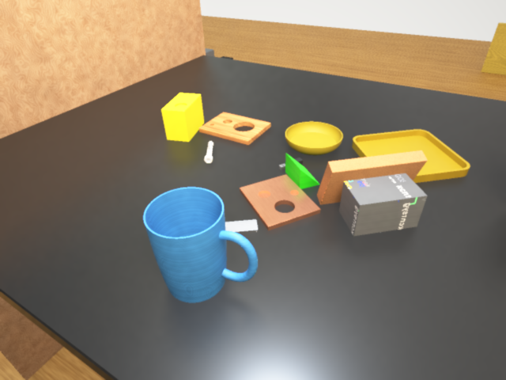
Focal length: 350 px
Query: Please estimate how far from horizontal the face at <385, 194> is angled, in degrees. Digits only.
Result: 0
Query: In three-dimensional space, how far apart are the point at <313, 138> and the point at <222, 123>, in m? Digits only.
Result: 0.21
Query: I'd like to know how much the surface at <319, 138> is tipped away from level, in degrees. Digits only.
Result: 0
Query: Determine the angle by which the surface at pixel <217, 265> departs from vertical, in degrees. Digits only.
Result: 3
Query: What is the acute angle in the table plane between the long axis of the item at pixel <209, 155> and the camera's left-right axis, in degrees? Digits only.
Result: 88
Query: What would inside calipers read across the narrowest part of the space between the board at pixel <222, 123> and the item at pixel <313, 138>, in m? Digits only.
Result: 0.06
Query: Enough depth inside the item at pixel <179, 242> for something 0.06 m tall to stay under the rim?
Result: Yep
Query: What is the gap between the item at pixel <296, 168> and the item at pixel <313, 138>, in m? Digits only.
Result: 0.04
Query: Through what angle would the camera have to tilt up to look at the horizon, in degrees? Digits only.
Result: 36
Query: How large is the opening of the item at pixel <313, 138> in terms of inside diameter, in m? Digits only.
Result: 0.11
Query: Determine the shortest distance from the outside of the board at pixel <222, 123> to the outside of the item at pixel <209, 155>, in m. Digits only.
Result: 0.04
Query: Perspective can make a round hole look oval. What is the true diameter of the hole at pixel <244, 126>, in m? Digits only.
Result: 0.05
